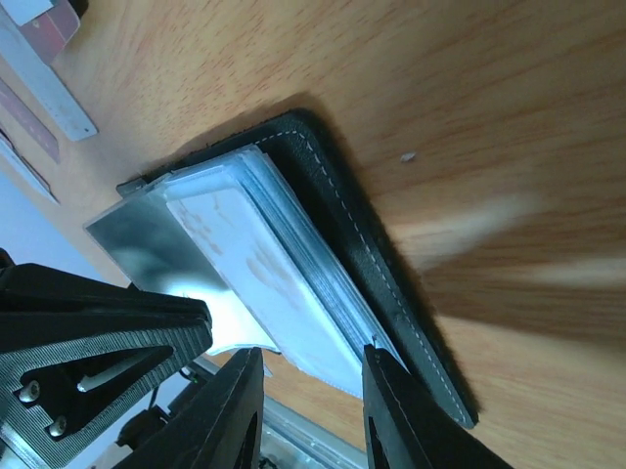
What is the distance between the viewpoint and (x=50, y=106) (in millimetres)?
188

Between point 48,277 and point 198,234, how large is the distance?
73mm

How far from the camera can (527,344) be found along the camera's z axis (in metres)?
0.08

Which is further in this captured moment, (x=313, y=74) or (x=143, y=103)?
(x=143, y=103)

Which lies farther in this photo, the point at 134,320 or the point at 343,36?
the point at 134,320

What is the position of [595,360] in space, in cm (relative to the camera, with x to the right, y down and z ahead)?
(5.3, 2.4, 7.1)

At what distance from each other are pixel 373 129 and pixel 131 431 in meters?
0.54

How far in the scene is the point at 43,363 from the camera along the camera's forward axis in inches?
5.09

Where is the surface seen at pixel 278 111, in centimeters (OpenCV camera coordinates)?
(-0.7, -2.6, 8.3)

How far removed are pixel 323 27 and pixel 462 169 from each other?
1.27 inches

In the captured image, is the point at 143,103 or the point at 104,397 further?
the point at 104,397

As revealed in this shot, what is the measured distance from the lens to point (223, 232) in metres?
0.11

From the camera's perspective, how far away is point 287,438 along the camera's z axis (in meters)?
0.42

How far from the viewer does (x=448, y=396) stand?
0.11m

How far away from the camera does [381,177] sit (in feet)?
0.25

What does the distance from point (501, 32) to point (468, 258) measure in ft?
0.14

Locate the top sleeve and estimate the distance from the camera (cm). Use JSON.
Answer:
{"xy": [244, 254], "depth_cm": 11.5}

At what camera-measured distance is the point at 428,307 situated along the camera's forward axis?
9.4 cm
